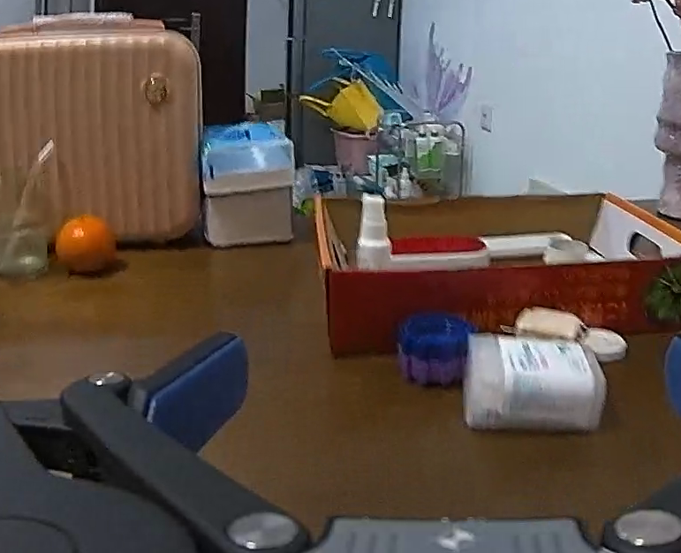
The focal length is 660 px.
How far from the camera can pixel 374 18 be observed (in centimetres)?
317.5

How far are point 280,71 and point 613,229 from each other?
4.511m

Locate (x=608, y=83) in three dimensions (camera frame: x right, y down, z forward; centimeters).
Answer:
(62.6, -44.9, 141.4)

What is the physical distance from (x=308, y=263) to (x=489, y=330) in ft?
0.831

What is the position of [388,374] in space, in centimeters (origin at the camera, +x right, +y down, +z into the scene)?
(3.3, 7.2, 48.1)

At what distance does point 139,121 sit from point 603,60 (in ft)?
3.871

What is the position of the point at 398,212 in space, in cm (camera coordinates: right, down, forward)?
(6.2, -6.8, 69.8)

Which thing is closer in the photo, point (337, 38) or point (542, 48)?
point (542, 48)

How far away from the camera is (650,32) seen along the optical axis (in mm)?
1219

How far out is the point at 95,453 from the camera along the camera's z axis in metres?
0.088

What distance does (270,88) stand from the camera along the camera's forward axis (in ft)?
15.940

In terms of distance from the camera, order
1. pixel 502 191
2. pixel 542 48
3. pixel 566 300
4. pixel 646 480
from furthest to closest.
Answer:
pixel 502 191 > pixel 542 48 > pixel 566 300 > pixel 646 480

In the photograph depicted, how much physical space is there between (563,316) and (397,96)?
2.405m

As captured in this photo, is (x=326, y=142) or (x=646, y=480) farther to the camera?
(x=326, y=142)

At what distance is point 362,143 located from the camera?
284.2cm

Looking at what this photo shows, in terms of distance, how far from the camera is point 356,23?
124.85 inches

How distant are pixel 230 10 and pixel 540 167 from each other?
11.764 feet

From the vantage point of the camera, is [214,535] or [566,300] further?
[566,300]

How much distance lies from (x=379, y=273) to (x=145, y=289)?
0.879ft

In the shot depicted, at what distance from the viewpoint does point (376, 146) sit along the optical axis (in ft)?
8.834

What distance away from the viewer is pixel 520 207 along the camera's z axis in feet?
2.318

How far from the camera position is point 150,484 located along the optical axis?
7.5cm

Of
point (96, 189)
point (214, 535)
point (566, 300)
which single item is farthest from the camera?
point (96, 189)
